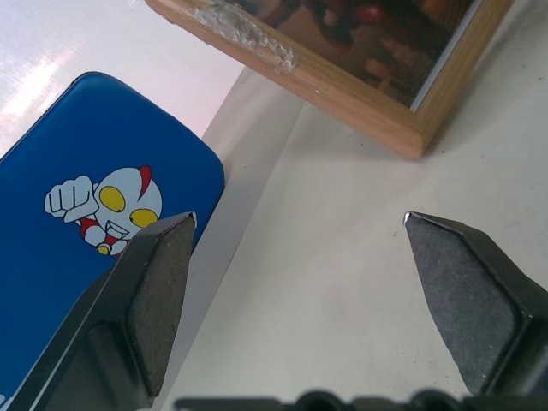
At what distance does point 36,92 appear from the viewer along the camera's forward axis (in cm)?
58.5

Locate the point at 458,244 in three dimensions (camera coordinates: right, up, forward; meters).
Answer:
(0.043, -0.009, 0.078)

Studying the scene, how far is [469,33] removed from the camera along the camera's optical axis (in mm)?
169

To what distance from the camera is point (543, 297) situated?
2.48 inches

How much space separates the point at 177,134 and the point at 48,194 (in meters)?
0.13

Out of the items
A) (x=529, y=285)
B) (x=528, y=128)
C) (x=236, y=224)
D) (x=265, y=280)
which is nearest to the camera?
(x=529, y=285)

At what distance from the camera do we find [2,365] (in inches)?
9.32

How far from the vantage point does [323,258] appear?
18.1cm

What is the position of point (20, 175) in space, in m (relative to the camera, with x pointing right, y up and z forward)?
(-0.198, 0.024, 0.260)

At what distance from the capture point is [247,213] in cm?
28.9

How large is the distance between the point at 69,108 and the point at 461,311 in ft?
1.07

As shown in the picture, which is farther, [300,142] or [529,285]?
[300,142]

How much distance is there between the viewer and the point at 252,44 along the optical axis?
165 millimetres

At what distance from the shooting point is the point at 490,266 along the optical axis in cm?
6.9

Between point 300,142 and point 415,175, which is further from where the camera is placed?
point 300,142

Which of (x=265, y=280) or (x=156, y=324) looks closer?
(x=156, y=324)

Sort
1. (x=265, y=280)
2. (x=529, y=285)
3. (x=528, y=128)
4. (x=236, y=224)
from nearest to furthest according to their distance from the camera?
(x=529, y=285) < (x=528, y=128) < (x=265, y=280) < (x=236, y=224)

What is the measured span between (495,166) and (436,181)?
0.082ft

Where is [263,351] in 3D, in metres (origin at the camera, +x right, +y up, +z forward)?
(-0.005, -0.076, 0.175)

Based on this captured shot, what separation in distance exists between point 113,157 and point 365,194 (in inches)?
9.15

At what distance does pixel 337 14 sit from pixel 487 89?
0.08m

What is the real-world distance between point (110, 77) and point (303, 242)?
10.08 inches

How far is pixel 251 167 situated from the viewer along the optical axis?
35.2cm
